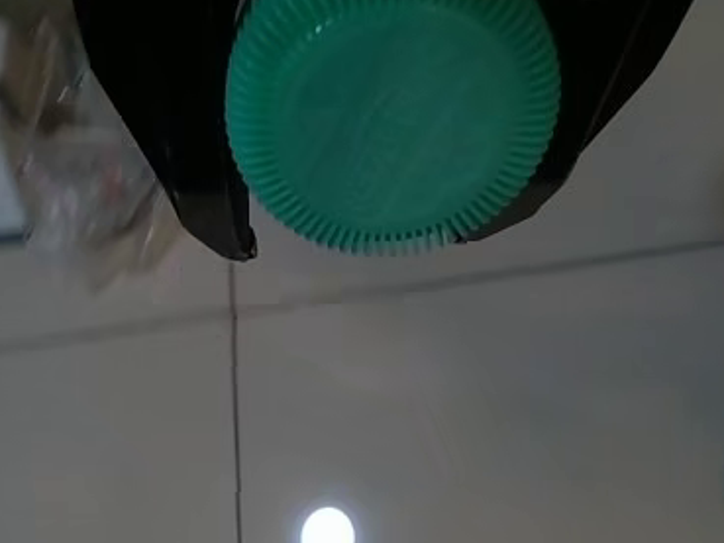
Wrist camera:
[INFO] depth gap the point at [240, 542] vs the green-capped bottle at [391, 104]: 551 mm
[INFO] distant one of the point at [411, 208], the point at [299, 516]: the point at [299, 516]
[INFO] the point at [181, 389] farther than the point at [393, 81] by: 599 mm
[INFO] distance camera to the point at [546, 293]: 612 mm
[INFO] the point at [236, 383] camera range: 658 mm
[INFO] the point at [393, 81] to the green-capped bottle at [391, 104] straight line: 2 mm
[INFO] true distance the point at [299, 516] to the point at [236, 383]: 125 mm
